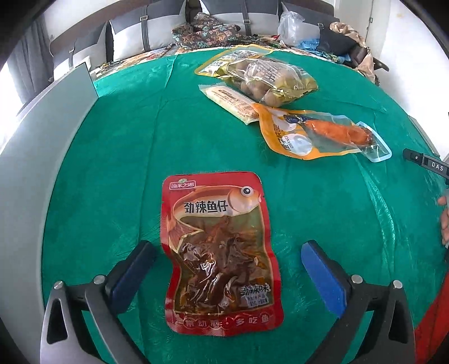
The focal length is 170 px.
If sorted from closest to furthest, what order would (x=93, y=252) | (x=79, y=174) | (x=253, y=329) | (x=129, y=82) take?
(x=253, y=329), (x=93, y=252), (x=79, y=174), (x=129, y=82)

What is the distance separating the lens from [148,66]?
0.339m

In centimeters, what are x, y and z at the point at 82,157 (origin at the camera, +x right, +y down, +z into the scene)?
(-18.8, -4.5, 16.2)

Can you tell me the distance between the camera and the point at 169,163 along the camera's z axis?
0.497 feet

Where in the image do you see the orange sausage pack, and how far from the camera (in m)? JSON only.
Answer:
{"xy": [323, 134], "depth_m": 0.151}

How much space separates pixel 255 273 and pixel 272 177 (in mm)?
80

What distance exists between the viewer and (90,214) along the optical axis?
0.406 ft

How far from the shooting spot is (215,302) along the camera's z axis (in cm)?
8.8

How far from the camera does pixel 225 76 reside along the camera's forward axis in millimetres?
203

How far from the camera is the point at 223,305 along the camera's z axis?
0.286 feet

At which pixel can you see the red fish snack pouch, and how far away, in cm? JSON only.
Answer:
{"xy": [219, 252], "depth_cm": 10.7}

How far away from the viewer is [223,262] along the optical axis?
0.337ft

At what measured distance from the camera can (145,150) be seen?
6.35 inches

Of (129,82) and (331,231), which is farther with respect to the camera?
(129,82)

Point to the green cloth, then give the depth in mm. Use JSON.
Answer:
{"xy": [112, 168], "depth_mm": 150}

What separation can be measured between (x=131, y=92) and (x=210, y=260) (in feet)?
1.057

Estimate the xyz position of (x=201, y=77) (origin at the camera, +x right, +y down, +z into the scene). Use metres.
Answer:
(-0.046, -0.206, 0.258)

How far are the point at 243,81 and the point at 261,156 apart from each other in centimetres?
11.5

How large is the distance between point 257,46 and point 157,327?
470mm

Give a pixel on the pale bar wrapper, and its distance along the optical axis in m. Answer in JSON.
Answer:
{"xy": [233, 102], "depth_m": 0.181}

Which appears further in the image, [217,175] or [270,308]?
[217,175]
